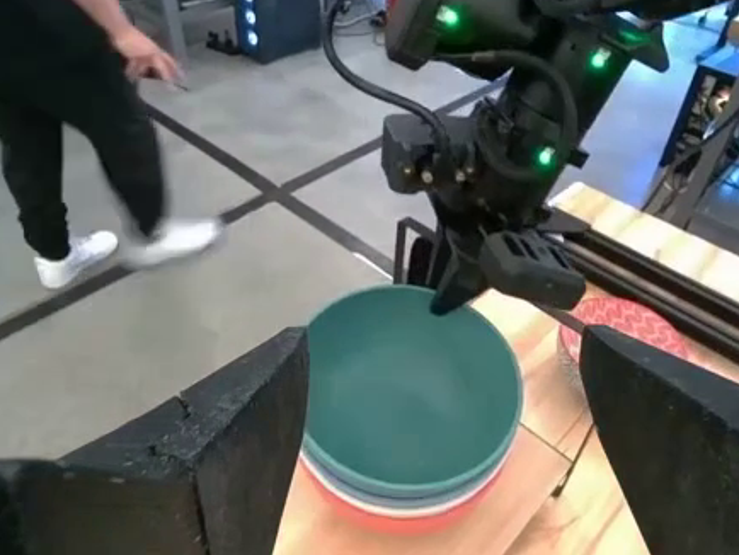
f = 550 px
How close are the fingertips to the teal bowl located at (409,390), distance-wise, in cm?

About 30.1 centimetres.

